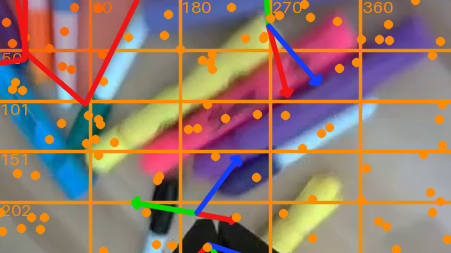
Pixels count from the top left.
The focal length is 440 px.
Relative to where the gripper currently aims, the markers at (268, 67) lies 1 inch to the right and 1 inch up.
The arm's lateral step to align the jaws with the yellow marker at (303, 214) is 2 inches to the right.
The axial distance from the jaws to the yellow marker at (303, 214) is 4 inches.
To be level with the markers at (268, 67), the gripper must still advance 4 inches.
